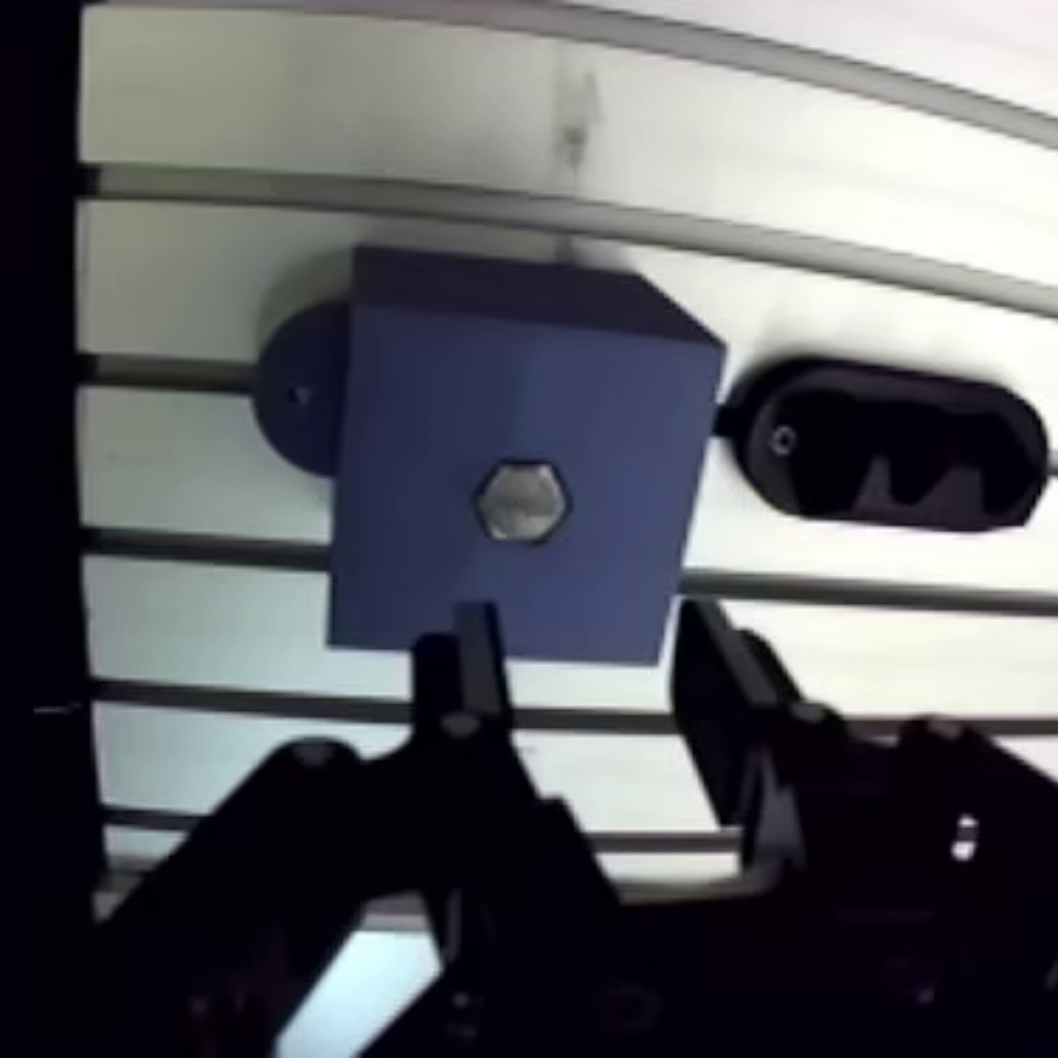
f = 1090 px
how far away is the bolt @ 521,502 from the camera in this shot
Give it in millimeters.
Approx. 216 mm
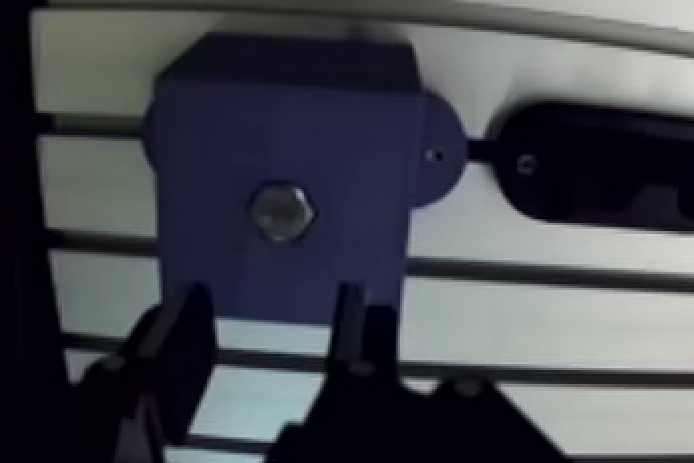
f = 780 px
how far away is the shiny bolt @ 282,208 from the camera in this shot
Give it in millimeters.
Approx. 215 mm
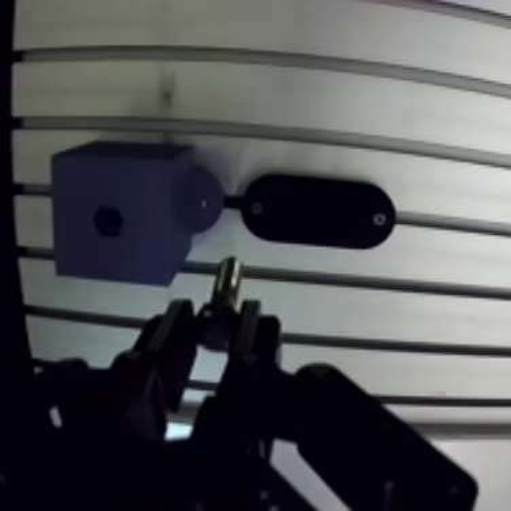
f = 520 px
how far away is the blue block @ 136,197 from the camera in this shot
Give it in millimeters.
Approx. 279 mm
